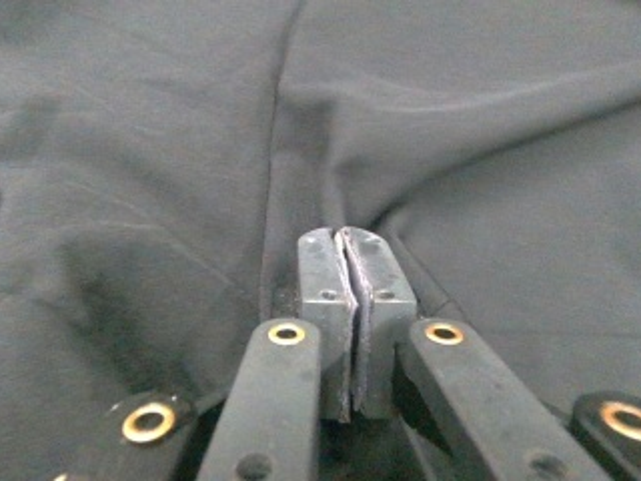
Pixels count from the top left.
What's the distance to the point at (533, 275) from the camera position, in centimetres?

~17.0cm

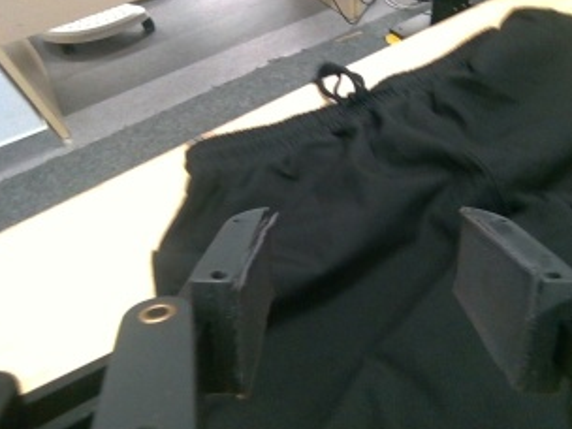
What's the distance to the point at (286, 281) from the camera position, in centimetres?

~25.7cm

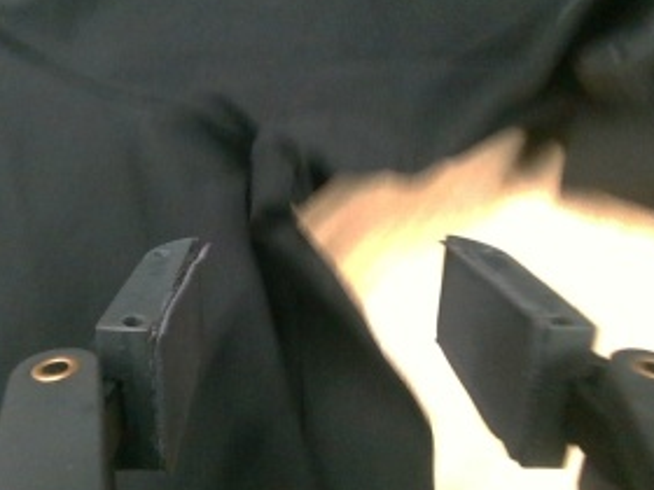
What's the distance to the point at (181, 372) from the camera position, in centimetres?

~7.8cm

